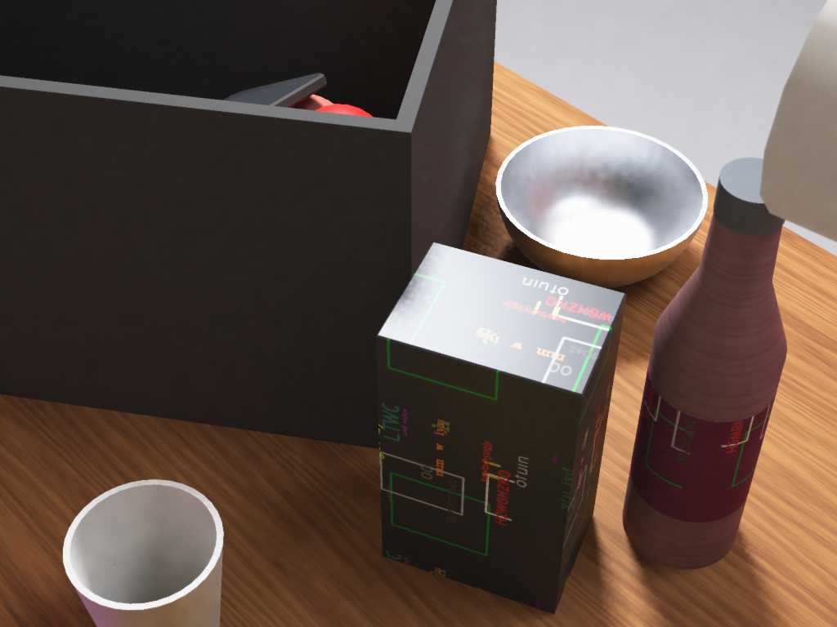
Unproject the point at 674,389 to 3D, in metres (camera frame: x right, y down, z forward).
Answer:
(0.116, 0.034, 0.607)

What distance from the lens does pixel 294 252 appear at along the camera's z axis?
0.653 m

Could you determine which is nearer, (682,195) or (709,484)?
(709,484)

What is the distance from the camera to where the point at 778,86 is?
2.126 meters

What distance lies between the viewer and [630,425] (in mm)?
758

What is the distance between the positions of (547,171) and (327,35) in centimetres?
17.9

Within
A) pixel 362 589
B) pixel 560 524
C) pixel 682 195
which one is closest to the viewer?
pixel 560 524

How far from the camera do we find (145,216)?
654 millimetres

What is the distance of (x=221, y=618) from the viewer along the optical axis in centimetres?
66.7

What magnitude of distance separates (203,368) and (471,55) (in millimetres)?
237

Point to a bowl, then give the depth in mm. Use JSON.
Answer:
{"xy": [600, 203], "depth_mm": 884}

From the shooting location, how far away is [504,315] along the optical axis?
23.16 inches

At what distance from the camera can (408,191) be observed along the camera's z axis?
0.613 m

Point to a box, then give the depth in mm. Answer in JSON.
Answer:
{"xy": [494, 421], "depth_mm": 587}

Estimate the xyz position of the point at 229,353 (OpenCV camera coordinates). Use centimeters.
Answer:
(-10.1, 2.2, 71.3)

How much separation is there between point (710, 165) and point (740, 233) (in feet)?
4.841

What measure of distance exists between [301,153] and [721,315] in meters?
0.200

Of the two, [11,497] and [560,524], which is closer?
[560,524]

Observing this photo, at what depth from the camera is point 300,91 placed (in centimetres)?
79.4
